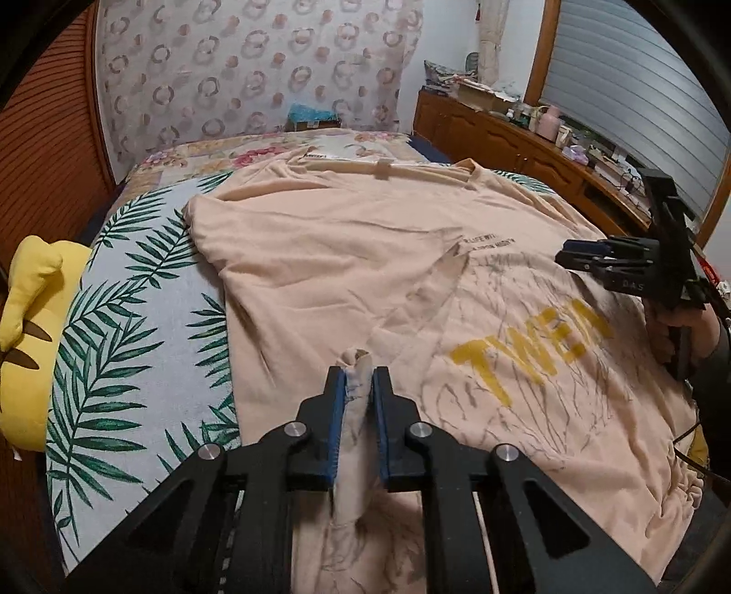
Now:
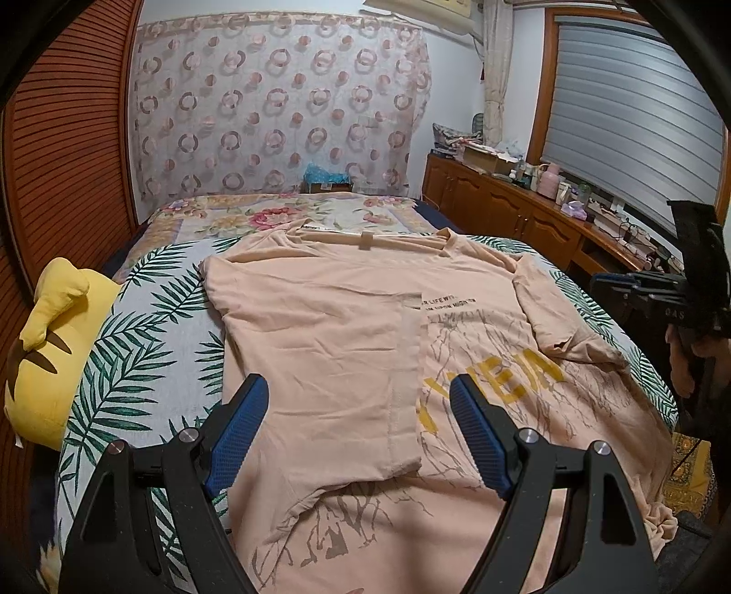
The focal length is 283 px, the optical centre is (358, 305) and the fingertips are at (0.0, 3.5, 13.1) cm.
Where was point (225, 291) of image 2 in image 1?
[219, 236]
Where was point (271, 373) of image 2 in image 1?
[296, 344]
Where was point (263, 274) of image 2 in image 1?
[266, 212]
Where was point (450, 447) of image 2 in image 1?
[527, 424]
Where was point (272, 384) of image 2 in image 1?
[299, 358]
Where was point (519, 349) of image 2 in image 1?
[568, 299]
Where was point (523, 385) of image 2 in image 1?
[582, 342]
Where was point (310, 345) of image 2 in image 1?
[343, 300]
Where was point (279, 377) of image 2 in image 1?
[307, 348]
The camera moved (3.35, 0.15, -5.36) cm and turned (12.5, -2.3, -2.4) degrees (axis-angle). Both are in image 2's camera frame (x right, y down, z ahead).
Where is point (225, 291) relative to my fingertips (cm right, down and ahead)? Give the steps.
Same point in image 1: (219, 236)
Lens distortion: noticeable, but triangulation still works here
Corrected for the turn = (219, 236) rotated by (-12.5, 2.3, 2.4) degrees = (238, 295)
Disparity in x = 238 - 225 = 13 px
Pixels from centre = 238 - 358 = -120 px
Depth = (focal length · move right - pixels from centre · move ahead) / disparity = (283 · 3.35 - (-120) · (-5.36)) / 13 = (948.05 - 643.2) / 13 = 304.85 / 13 = 23.5 cm
Right of the camera ≈ -12.0 cm
Down from the camera ≈ -1.3 cm
Offset = (right, down, depth) - fingertips = (-12.0, -1.3, 23.5) - (0.0, 3.5, 13.1) = (-12.0, -4.8, 10.4) cm
If I closed now, would that point be between the fingertips? no
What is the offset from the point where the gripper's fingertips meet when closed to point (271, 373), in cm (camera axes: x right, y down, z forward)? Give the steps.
Same point in image 1: (296, 344)
Lens distortion: too large to triangulate
Estimated depth ≈ 17.9 cm
Right of the camera ≈ -5.8 cm
Down from the camera ≈ 4.5 cm
Offset = (right, down, depth) - fingertips = (-5.8, 4.5, 17.9) - (0.0, 3.5, 13.1) = (-5.8, 1.0, 4.8) cm
If I closed now, would that point be between the fingertips? no
